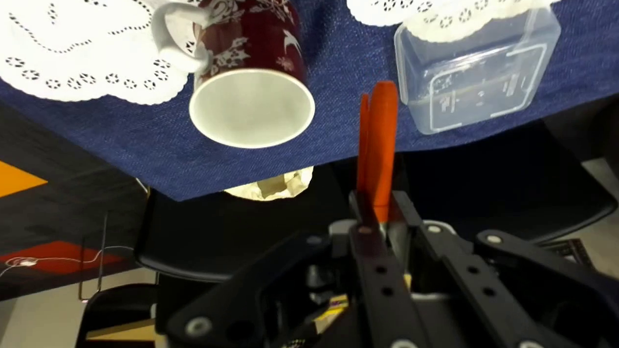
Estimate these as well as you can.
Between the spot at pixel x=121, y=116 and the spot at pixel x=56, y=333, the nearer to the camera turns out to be the spot at pixel x=121, y=116.
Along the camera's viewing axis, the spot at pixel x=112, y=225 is 231 cm out.
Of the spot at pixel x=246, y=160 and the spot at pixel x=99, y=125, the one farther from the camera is the spot at pixel x=246, y=160.
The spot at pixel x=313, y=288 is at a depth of 12 cm.
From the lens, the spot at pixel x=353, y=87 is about 38 cm away.
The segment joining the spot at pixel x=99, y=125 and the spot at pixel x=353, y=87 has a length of 27 cm.
